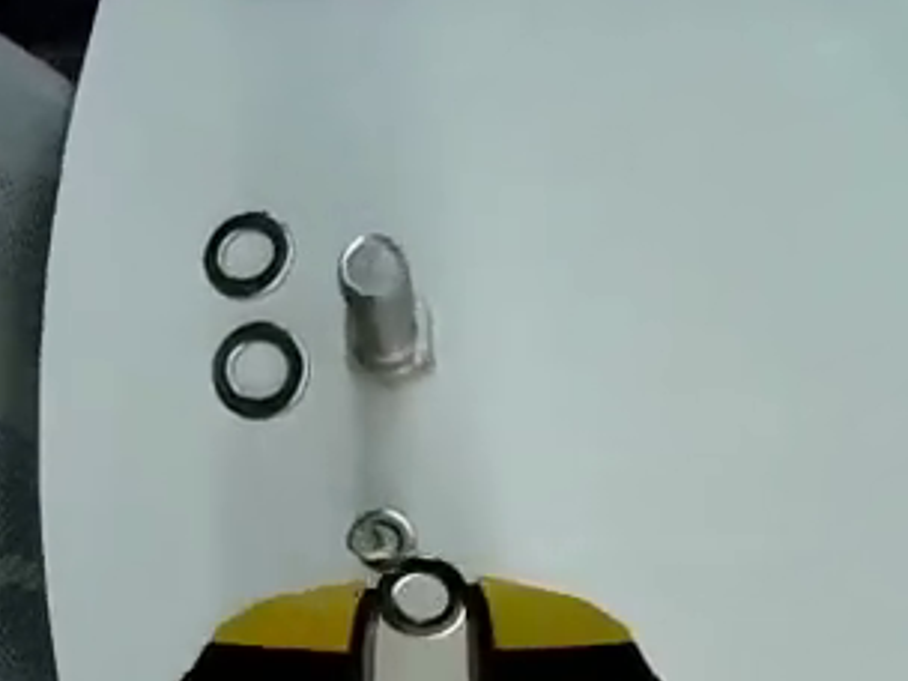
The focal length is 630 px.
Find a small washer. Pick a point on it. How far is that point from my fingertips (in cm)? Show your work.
Where the fingertips would meet: pixel (445, 569), depth ≈ 12.8 cm
Small washer: pixel (249, 222), depth ≈ 24.4 cm
Ahead = object depth − fingertip depth = 24.4 − 12.8 = 11.6 cm
Right of the fingertips ≈ -6.8 cm
Down from the fingertips ≈ -9.0 cm
Total distance = √(ahead² + right² + down²) = √(11.6² + (-6.8)² + (-9.0)²) = 16.2 cm
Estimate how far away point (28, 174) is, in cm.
26.7
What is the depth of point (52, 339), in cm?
23.6
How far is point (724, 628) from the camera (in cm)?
17.7
